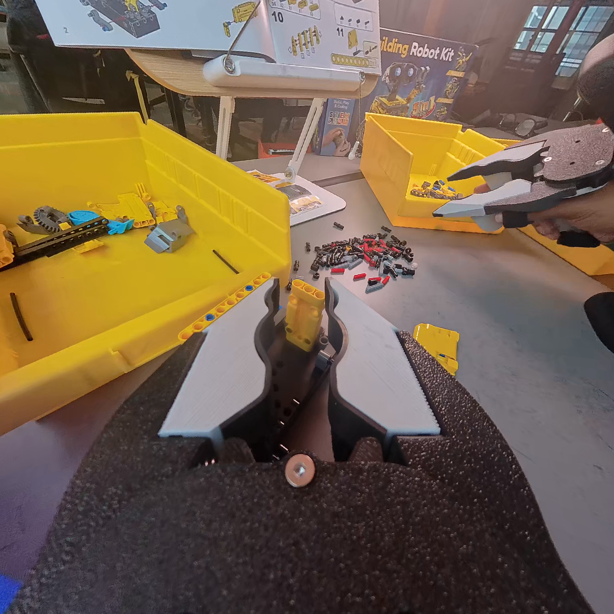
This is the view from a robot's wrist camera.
> Which has the lower depth value, point <379, 296> or point <233, 348>?
point <233, 348>
> Which has the lower depth value, point <372, 80> or point <316, 602>?
point <316, 602>
> Which has the lower depth value, point <391, 391> or point <490, 153>?
point <391, 391>
> What's the depth of point <446, 243> in this frame? Use cm.
Around 39.0 centimeters.
